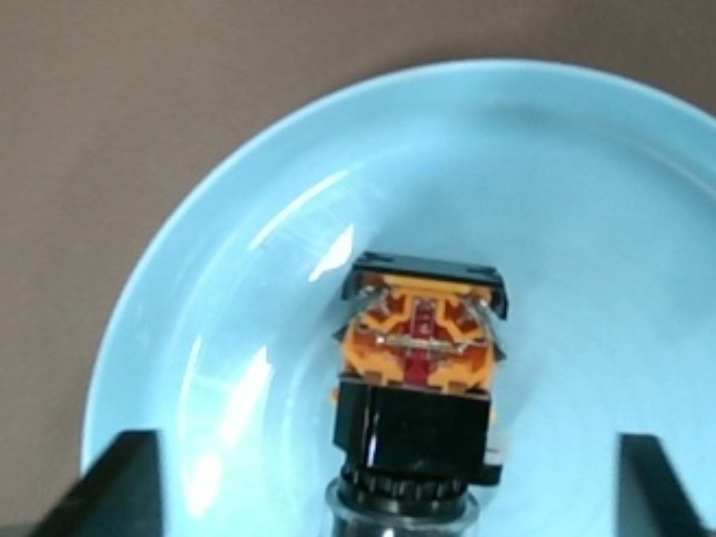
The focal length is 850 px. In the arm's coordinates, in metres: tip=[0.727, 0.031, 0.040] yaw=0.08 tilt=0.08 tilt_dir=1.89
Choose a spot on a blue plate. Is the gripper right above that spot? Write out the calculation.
Blue plate: at (690, 306)
Where the gripper would land: (394, 471)
Gap right in the picture ≈ 0.067 m
Gap up in the picture ≈ 0.028 m
Picture right, in the arm's axes = (cos(yaw), sin(yaw)) = (cos(0.08), sin(0.08)) = (0.997, 0.080)
Picture up, in the arm's axes = (-sin(yaw), cos(yaw)) = (-0.080, 0.997)
Move = gap right × picture right + gap up × picture up = 0.067 × (0.997, 0.080) + 0.028 × (-0.080, 0.997) = (0.065, 0.033) m
Target = tip + move = (0.727, 0.031) + (0.065, 0.033) = (0.792, 0.064) m
Length of the move = √(0.065² + 0.033²) = 0.073 m
Lined up (within 0.02 m)? 0.073 ≥ 0.02, so no
